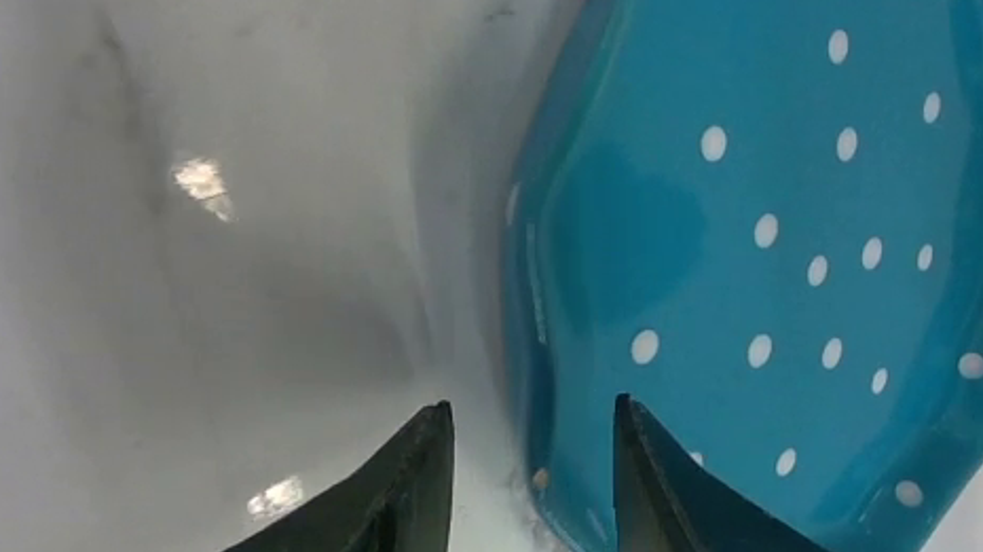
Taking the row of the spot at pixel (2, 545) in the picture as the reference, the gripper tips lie above it.
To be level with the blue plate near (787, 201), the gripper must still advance 2.5 in.
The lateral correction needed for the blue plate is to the right.
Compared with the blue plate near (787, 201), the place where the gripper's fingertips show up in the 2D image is lower.
